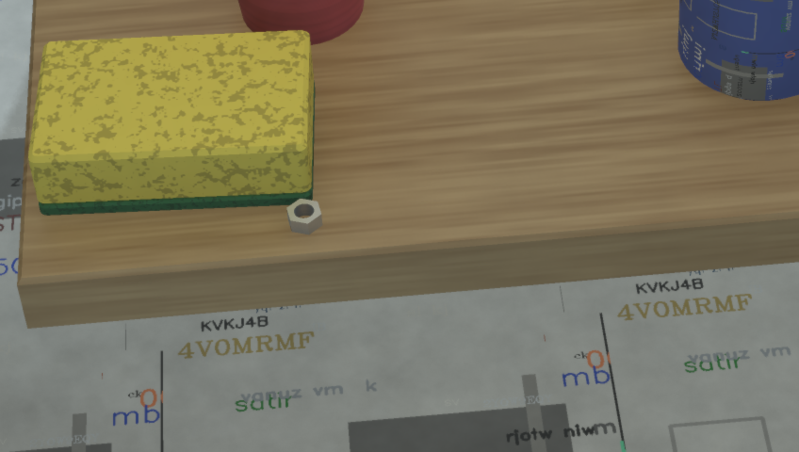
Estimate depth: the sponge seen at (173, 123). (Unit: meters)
0.962 metres.
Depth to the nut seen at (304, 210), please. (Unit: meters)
0.967 metres.
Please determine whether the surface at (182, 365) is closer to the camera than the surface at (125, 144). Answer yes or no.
No.
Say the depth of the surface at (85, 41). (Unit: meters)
1.000 metres.
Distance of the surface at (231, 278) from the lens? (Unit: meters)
0.958 metres.
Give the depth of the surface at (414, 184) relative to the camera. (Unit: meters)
0.978 metres.
